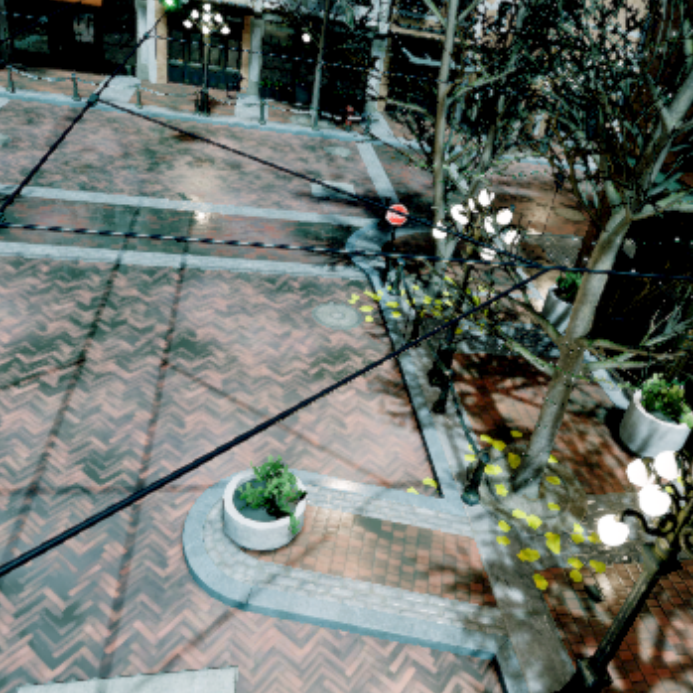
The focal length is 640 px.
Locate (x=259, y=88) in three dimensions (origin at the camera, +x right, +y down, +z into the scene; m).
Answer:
(-3.54, -10.81, 26.50)

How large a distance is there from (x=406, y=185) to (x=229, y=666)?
16619 millimetres

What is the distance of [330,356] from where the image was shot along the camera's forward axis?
1209 cm

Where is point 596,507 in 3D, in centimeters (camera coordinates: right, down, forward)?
(382, 243, 943)

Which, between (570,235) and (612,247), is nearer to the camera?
(612,247)

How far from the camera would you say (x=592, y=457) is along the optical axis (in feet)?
34.1

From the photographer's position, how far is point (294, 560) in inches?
319

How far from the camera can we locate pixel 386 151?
2369 centimetres

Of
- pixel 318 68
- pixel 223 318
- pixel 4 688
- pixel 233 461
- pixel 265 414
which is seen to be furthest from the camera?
pixel 318 68

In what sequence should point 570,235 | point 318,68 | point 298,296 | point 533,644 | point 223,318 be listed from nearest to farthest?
point 533,644
point 223,318
point 298,296
point 570,235
point 318,68

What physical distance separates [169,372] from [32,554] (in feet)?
30.4

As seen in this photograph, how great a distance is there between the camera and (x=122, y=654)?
23.2 ft

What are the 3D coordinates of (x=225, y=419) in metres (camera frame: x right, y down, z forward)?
(-1.86, 1.14, 10.28)

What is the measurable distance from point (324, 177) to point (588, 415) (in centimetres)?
1229

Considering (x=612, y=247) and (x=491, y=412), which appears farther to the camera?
(x=491, y=412)

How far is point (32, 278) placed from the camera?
13.0 meters

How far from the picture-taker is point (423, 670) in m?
7.25

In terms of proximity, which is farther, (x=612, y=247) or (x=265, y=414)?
(x=265, y=414)

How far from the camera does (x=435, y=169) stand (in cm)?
1250

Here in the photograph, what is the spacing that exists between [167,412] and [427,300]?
6.33 metres

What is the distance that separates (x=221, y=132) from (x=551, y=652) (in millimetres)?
20080

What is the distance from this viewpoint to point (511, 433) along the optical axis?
1066 cm

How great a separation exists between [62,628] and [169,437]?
3075 mm
